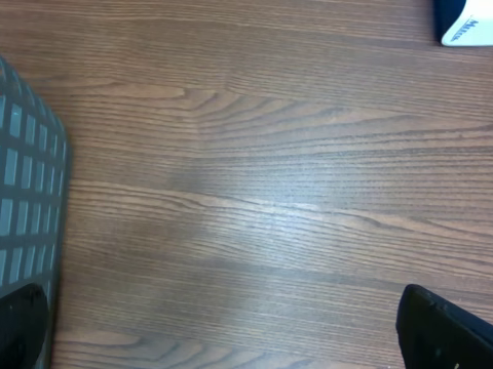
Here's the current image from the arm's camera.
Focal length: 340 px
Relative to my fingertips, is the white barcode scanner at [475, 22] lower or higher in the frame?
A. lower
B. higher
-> B
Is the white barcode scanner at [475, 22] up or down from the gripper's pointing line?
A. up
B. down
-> A
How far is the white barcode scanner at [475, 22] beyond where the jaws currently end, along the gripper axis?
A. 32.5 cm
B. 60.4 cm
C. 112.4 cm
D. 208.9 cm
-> A
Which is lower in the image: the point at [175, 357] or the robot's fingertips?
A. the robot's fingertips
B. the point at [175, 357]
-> B
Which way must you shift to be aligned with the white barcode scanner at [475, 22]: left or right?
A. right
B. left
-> A
